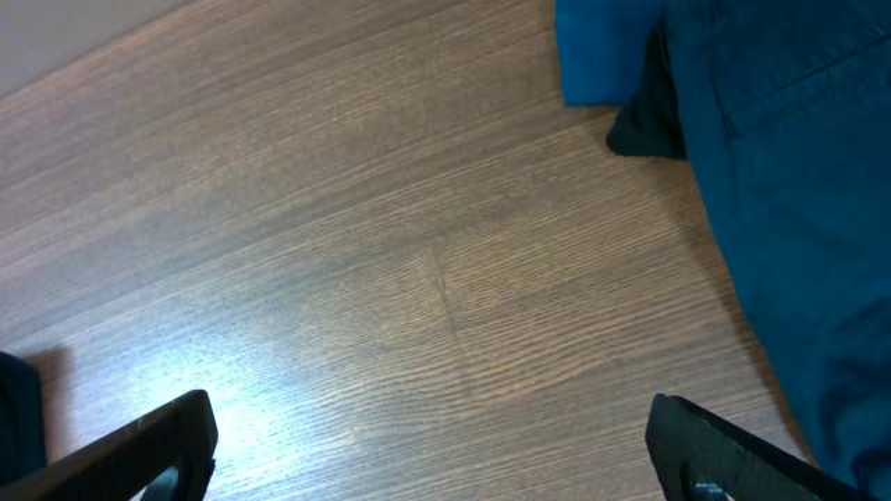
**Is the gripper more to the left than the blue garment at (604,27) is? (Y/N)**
Y

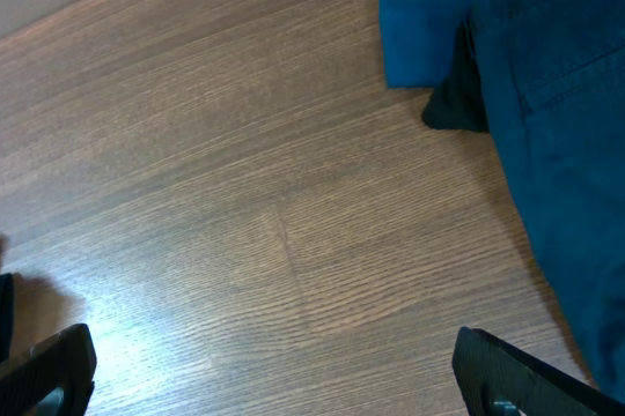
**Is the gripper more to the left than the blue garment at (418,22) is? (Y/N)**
Y

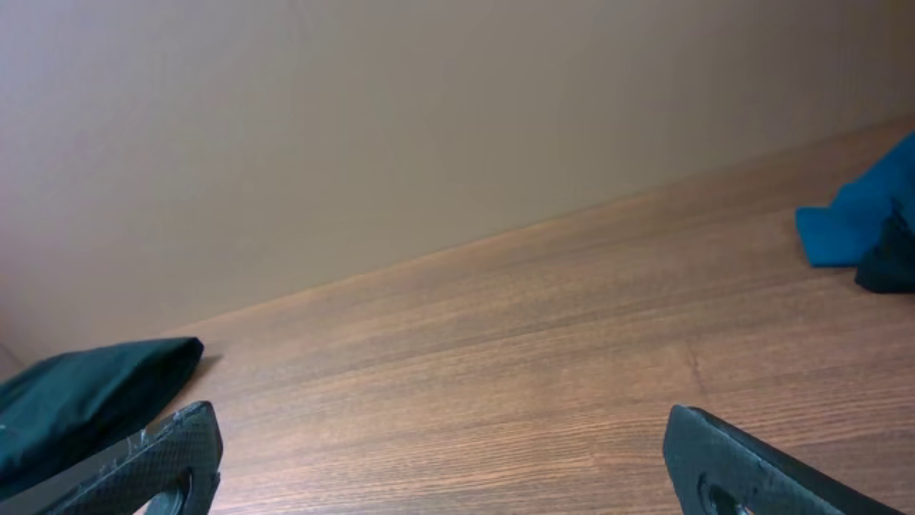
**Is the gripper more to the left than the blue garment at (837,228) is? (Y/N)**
Y

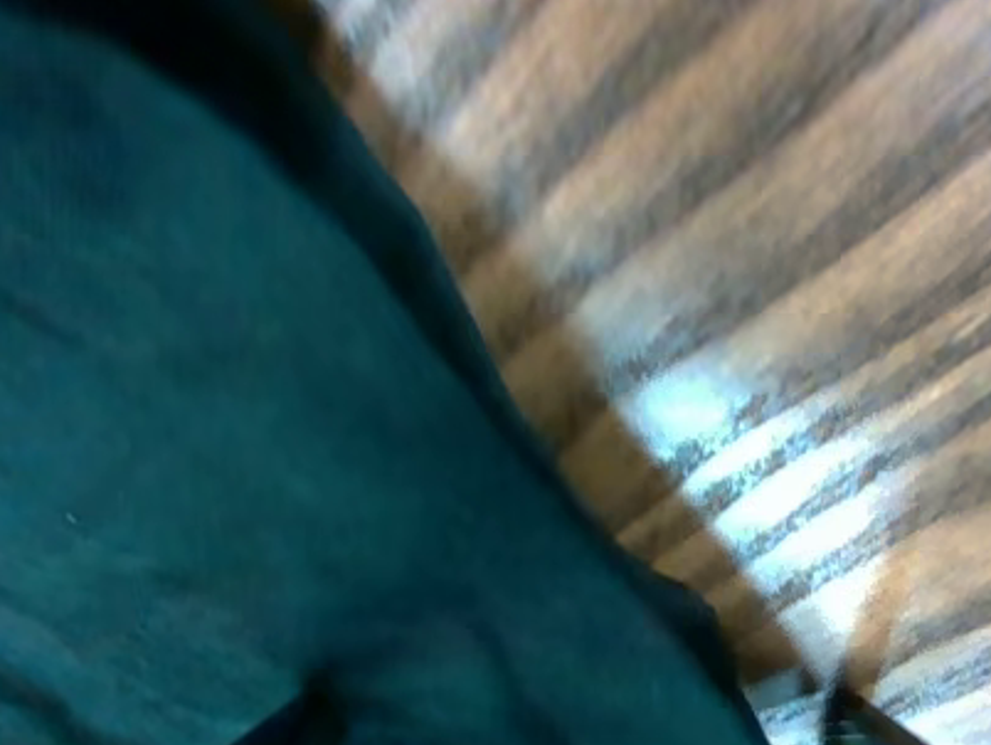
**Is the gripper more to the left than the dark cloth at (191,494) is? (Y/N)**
N

